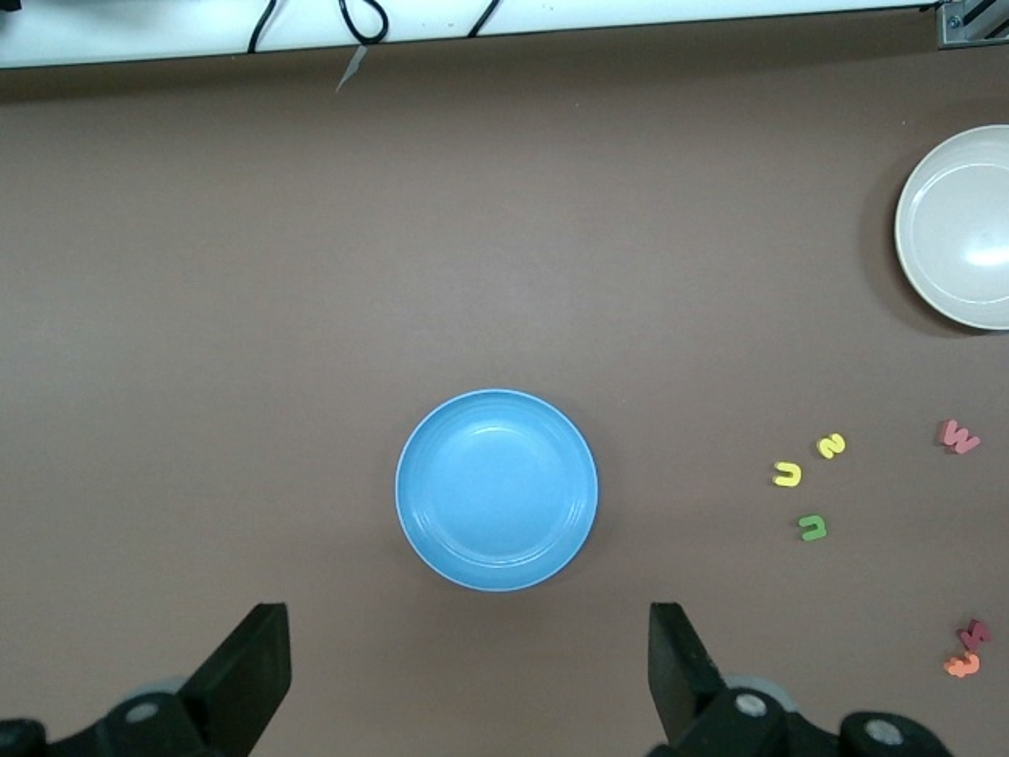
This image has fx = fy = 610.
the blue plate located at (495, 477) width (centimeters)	19.5
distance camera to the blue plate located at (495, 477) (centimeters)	61.1
